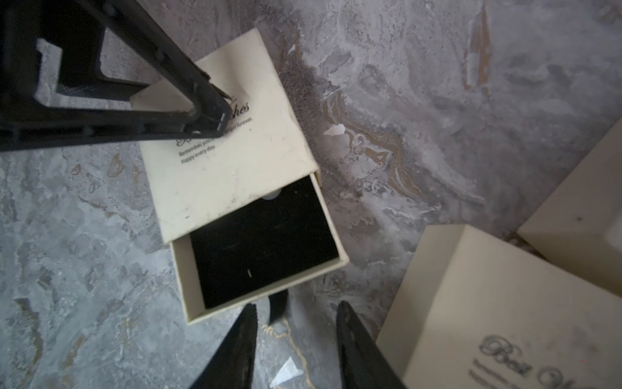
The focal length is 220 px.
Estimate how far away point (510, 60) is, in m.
0.12
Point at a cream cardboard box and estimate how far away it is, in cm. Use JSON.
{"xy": [249, 245], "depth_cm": 12.6}
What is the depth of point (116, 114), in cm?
7.2
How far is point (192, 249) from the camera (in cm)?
12.6
